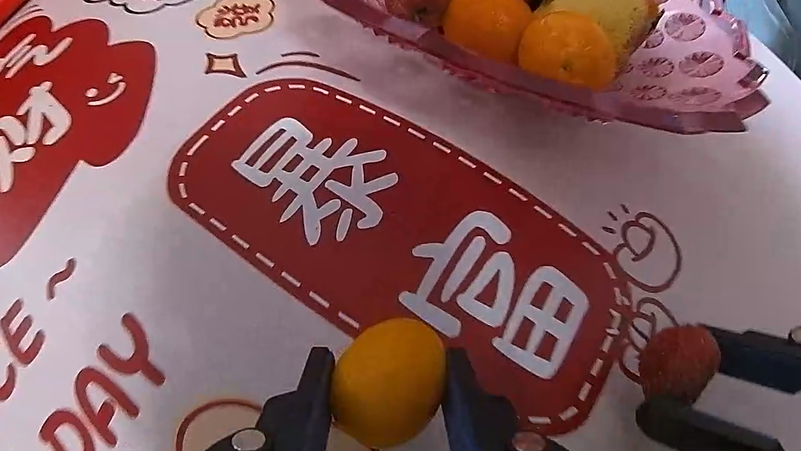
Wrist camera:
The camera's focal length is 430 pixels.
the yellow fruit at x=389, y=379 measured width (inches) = 1
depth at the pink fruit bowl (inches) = 7
